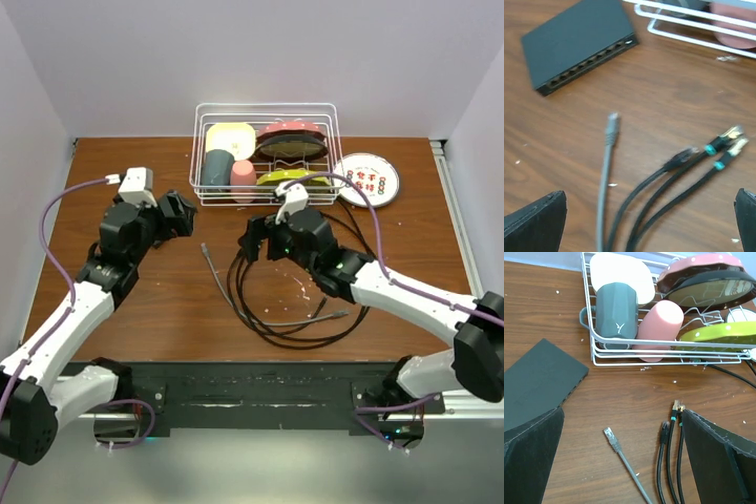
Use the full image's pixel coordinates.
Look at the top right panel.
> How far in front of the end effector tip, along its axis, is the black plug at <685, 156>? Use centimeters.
13.4
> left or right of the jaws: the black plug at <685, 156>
right
